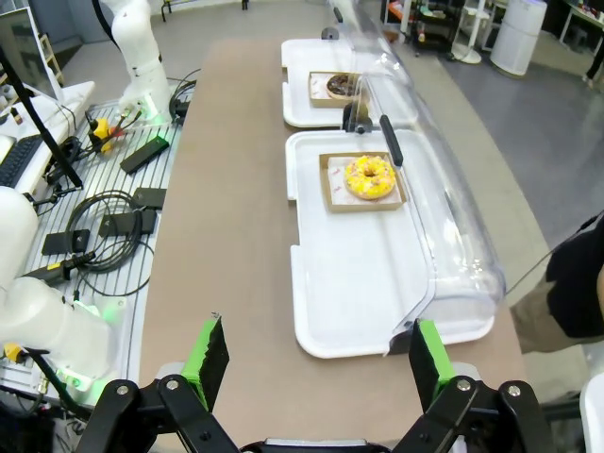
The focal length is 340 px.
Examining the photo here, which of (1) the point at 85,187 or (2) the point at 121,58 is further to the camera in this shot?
(2) the point at 121,58

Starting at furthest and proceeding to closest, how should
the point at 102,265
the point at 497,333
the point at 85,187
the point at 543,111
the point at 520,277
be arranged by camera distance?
the point at 543,111, the point at 520,277, the point at 85,187, the point at 102,265, the point at 497,333

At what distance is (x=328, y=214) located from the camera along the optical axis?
0.597 meters

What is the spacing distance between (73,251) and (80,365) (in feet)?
1.073

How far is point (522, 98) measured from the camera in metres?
2.488

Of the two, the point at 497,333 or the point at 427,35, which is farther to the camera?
the point at 427,35

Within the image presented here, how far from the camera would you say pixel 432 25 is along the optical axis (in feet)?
8.843

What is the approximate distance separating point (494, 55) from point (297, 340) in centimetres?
357.1

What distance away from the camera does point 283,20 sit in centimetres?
310.1

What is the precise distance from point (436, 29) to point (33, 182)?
11.071ft

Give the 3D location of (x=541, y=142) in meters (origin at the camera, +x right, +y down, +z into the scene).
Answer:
(1.846, -0.714, 2.135)

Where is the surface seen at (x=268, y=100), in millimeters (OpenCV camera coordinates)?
(-85, -332, 805)

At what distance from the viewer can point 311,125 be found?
2.344ft

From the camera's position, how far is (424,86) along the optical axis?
245.6cm

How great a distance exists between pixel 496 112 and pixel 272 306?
2.632 m

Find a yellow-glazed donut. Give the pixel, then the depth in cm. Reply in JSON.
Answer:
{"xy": [370, 177], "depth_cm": 61.3}

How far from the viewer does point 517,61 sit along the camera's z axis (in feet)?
8.456

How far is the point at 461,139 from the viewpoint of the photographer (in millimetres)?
2085
